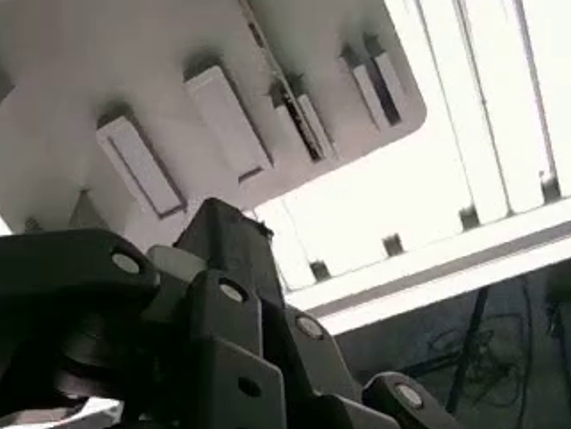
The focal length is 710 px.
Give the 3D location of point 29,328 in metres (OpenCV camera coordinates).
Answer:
(-0.036, 0.016, 0.094)

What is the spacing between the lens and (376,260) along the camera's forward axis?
15.14 inches

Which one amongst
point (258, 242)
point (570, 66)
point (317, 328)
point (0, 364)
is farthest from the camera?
point (570, 66)

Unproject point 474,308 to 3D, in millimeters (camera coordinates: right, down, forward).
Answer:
(361, 186, 1421)

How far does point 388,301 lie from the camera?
1.290 feet

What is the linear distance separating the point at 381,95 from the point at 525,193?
0.102 m

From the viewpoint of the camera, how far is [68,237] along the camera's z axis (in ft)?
0.351

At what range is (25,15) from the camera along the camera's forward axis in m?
0.302

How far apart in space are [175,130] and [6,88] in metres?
0.079

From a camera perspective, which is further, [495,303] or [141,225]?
[495,303]

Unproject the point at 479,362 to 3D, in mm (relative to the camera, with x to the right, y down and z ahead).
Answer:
(388, 301, 1472)

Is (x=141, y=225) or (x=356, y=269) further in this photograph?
(x=356, y=269)

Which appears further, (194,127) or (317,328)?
(194,127)

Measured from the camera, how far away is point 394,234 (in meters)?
0.380

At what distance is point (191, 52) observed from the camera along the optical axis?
31.6 centimetres

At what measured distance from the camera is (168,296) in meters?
0.116

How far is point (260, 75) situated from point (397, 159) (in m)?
0.082

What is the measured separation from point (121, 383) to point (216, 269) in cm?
2.8

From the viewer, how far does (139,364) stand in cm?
10.7

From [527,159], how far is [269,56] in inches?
5.48

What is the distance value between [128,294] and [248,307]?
0.074ft

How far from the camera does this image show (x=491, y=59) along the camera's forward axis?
1.118ft

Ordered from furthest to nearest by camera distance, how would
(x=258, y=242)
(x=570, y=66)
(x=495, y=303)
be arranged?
(x=495, y=303)
(x=570, y=66)
(x=258, y=242)
